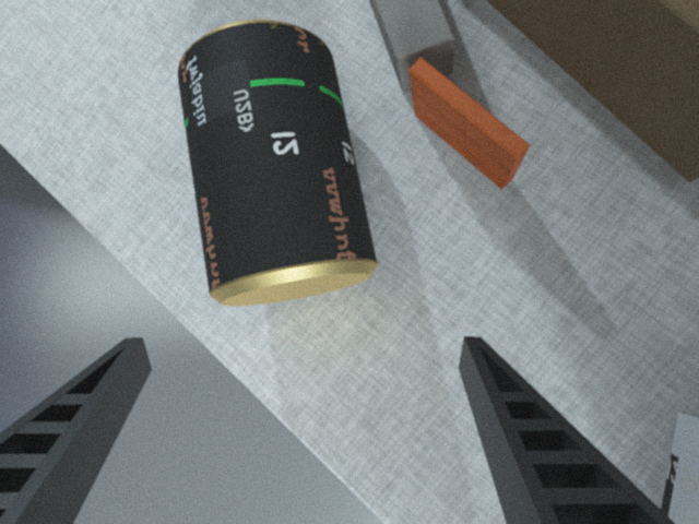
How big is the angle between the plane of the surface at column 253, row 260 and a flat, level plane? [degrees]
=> 5 degrees
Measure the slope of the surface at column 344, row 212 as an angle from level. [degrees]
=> 58 degrees
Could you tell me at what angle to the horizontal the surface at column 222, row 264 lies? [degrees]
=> 28 degrees
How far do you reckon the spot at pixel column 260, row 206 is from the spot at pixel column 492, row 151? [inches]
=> 4 inches
